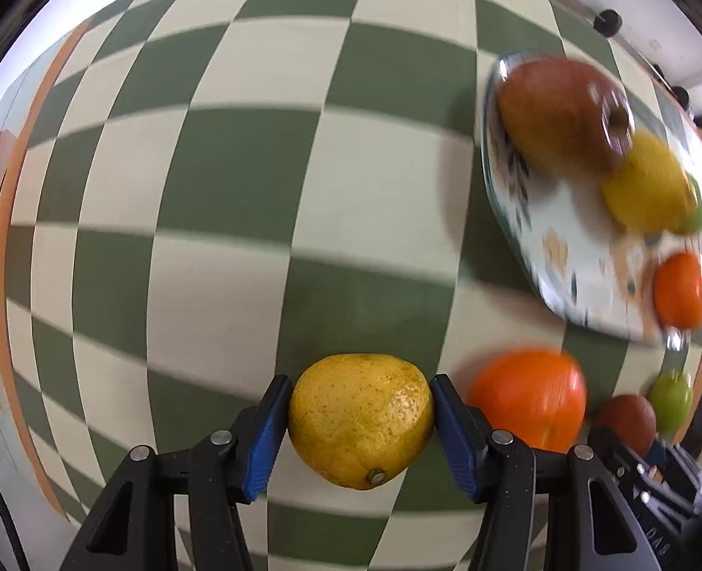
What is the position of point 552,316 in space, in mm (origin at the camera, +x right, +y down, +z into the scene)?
(113, 16, 135)

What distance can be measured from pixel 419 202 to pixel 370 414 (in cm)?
9.6

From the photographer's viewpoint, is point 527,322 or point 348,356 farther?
point 527,322

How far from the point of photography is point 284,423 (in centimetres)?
9.7

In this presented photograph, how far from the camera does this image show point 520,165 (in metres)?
0.12

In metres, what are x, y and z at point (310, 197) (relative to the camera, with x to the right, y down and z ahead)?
(-0.019, -0.041, 0.131)

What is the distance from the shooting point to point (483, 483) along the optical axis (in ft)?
0.19

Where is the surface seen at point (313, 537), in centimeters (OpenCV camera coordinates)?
(-2.7, 16.9, 14.2)

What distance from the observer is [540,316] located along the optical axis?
0.443ft

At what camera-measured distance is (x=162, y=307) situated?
132mm

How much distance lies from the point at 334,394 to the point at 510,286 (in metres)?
0.10

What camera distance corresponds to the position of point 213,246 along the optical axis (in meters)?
0.13

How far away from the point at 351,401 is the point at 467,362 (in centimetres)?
7.8

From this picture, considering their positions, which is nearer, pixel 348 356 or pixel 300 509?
pixel 348 356

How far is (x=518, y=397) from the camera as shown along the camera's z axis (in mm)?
95

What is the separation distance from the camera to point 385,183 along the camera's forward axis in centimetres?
13.1

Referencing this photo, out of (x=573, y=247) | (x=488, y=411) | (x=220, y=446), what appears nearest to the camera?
(x=220, y=446)

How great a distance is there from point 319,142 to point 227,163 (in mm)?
47

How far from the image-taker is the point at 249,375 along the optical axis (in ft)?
0.44

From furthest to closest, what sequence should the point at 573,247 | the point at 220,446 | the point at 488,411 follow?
the point at 573,247 > the point at 488,411 > the point at 220,446

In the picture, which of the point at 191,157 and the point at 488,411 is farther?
the point at 191,157

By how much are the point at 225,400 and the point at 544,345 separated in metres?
0.18

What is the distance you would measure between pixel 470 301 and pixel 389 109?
10.5 cm
